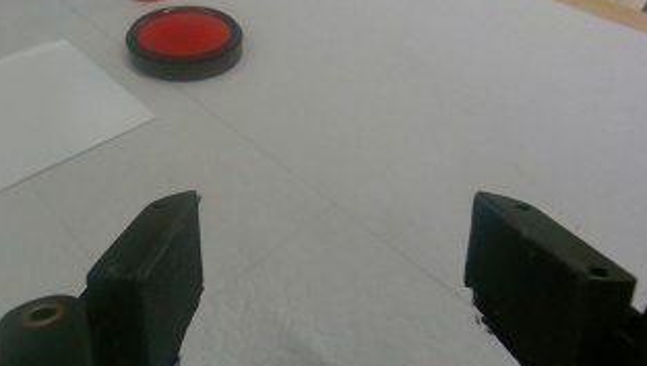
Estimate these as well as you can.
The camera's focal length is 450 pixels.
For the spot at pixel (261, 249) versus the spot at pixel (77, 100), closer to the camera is the spot at pixel (261, 249).
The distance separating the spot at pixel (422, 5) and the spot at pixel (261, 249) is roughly 255 millimetres.
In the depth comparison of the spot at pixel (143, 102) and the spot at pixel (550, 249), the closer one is the spot at pixel (550, 249).
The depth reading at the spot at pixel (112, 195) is 189 millimetres.
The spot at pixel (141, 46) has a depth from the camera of 254 millimetres.
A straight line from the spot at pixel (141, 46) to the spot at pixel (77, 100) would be 48 millimetres long.
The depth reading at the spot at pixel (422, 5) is 349 millimetres.
